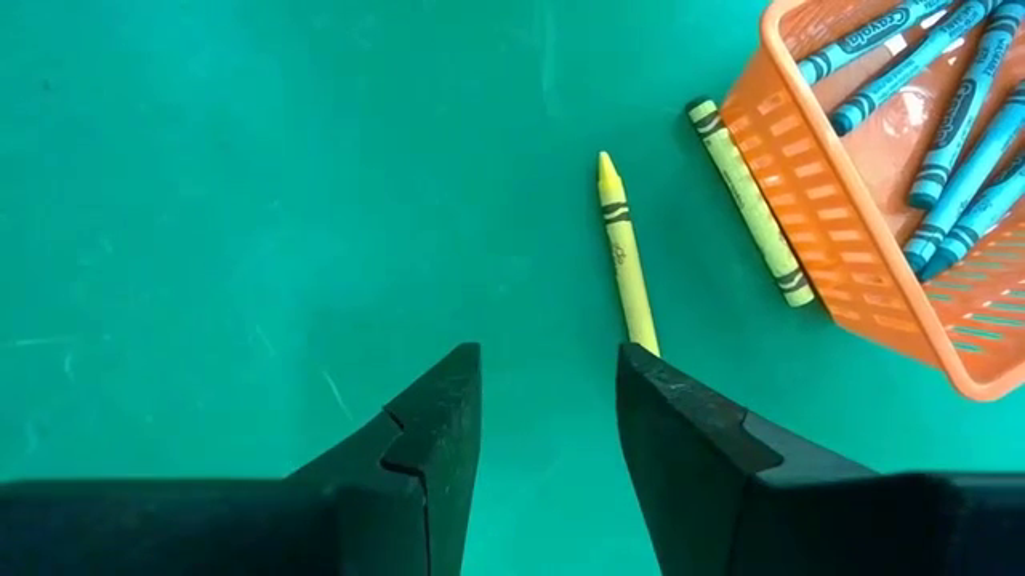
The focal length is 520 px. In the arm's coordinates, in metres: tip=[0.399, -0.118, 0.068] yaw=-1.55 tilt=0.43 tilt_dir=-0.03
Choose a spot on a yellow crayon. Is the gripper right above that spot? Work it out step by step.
Yellow crayon: at (610, 184)
Going straight down, the gripper lands at: (535, 354)
Offset right in the image ≈ 0.025 m
Offset up in the image ≈ 0.056 m
Image right, in the arm's axes = (cos(yaw), sin(yaw)) = (cos(-1.55), sin(-1.55)) = (0.021, -1.000)
Image up, in the arm's axes = (-sin(yaw), cos(yaw)) = (1.000, 0.021)
Move = offset right × image right + offset up × image up = 0.025 × (0.021, -1.000) + 0.056 × (1.000, 0.021) = (0.057, -0.024) m
New position = tip + move = (0.399, -0.118) + (0.057, -0.024) = (0.456, -0.142) m
Distance to move = √(0.057² + (-0.024)²) = 0.062 m
Lined up (within 0.02 m)? 0.062 ≥ 0.02, so no
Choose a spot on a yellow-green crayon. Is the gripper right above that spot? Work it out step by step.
Yellow-green crayon: at (702, 111)
Going straight down, the gripper lands at: (535, 354)
Offset right in the image ≈ 0.056 m
Offset up in the image ≈ 0.082 m
Image right, in the arm's axes = (cos(yaw), sin(yaw)) = (cos(-1.55), sin(-1.55)) = (0.021, -1.000)
Image up, in the arm's axes = (-sin(yaw), cos(yaw)) = (1.000, 0.021)
Move = offset right × image right + offset up × image up = 0.056 × (0.021, -1.000) + 0.082 × (1.000, 0.021) = (0.083, -0.054) m
New position = tip + move = (0.399, -0.118) + (0.083, -0.054) = (0.482, -0.172) m
Distance to move = √(0.083² + (-0.054)²) = 0.099 m
Lined up (within 0.02 m)? 0.099 ≥ 0.02, so no
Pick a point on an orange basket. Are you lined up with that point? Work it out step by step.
Orange basket: at (835, 181)
Going straight down, the gripper lands at: (535, 354)
Offset right in the image ≈ 0.074 m
Offset up in the image ≈ 0.046 m
Image right, in the arm's axes = (cos(yaw), sin(yaw)) = (cos(-1.55), sin(-1.55)) = (0.021, -1.000)
Image up, in the arm's axes = (-sin(yaw), cos(yaw)) = (1.000, 0.021)
Move = offset right × image right + offset up × image up = 0.074 × (0.021, -1.000) + 0.046 × (1.000, 0.021) = (0.048, -0.073) m
New position = tip + move = (0.399, -0.118) + (0.048, -0.073) = (0.447, -0.191) m
Distance to move = √(0.048² + (-0.073)²) = 0.087 m
Lined up (within 0.02 m)? 0.087 ≥ 0.02, so no
